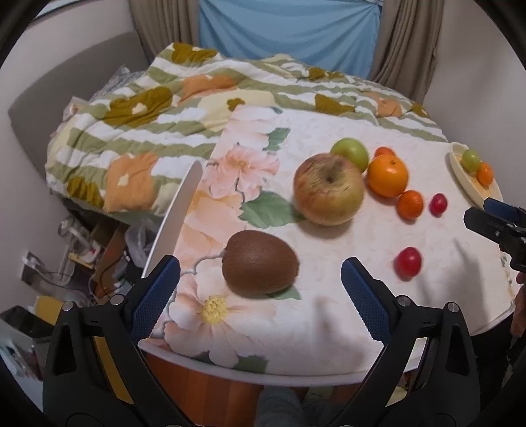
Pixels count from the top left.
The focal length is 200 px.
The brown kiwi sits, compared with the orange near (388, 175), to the left in the photo.
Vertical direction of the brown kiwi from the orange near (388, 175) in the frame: down
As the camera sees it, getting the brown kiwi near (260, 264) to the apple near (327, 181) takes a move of 6.0 cm right, 6.5 cm up and 2.7 cm forward.
